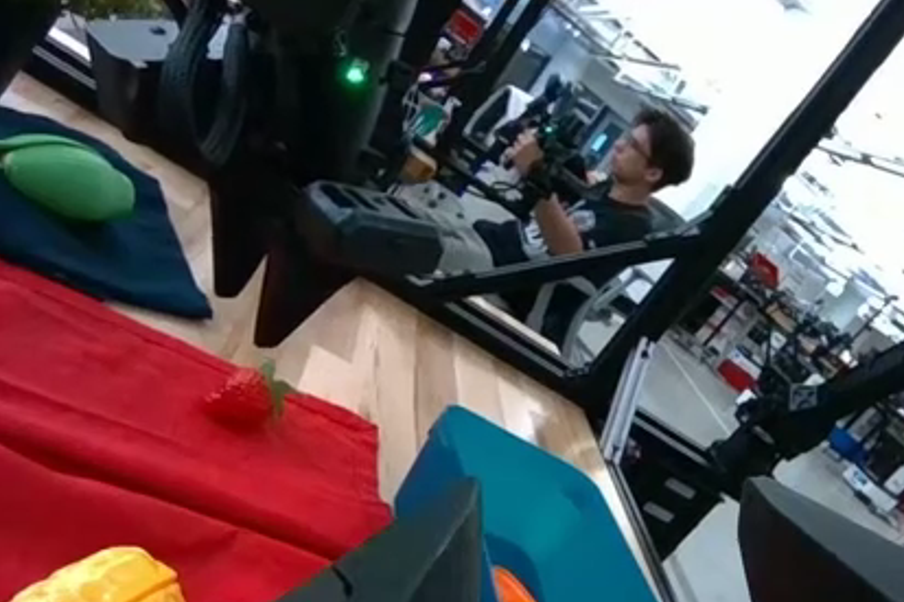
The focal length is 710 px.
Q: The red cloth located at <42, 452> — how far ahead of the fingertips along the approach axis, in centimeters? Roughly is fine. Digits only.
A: 17
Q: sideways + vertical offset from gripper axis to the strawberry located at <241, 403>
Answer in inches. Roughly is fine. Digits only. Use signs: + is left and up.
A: 7, -3
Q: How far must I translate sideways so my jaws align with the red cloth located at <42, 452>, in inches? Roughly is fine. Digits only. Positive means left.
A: 9
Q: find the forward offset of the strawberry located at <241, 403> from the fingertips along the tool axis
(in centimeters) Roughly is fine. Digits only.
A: 27
